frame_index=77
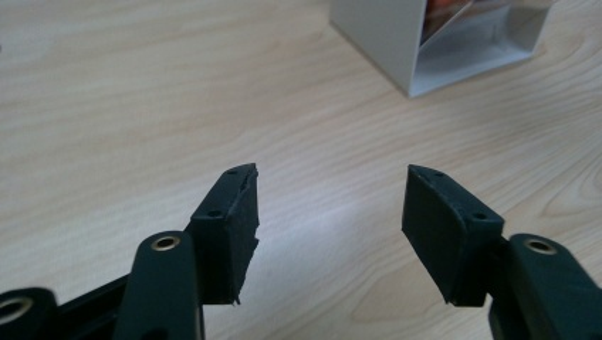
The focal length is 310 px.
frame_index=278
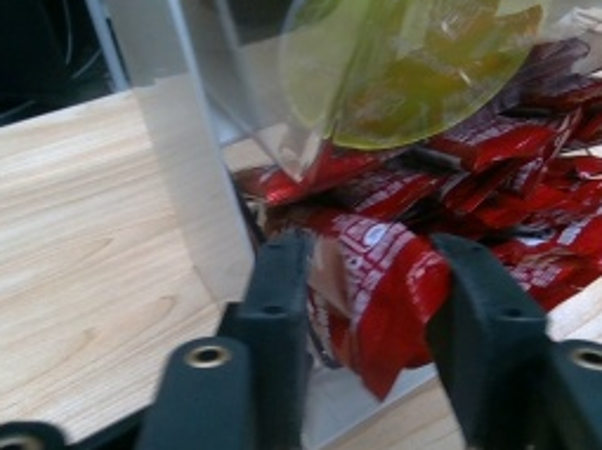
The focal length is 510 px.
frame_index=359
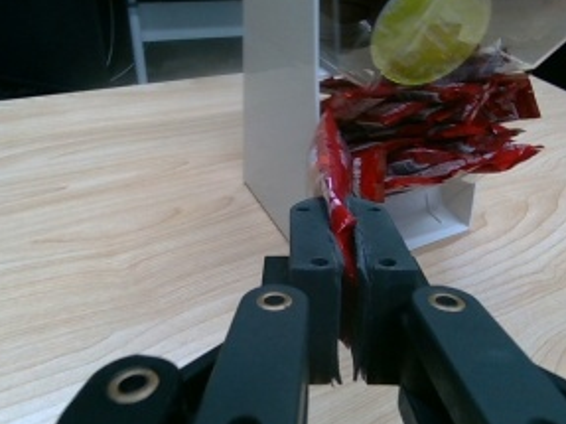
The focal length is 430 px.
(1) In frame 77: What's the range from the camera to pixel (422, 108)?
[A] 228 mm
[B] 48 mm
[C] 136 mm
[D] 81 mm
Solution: A
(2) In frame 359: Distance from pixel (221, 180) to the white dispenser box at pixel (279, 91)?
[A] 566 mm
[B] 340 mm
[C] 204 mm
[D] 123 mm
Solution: D
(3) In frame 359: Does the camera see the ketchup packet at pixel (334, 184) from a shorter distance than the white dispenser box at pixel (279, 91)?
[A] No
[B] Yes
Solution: B
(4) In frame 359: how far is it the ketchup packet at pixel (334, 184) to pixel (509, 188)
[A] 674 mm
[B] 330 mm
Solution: B
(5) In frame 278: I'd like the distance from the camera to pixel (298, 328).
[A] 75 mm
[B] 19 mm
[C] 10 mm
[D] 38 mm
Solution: A
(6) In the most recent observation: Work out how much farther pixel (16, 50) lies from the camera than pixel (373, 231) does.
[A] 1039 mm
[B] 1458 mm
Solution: B
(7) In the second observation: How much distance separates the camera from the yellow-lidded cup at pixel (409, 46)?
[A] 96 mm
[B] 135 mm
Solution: A
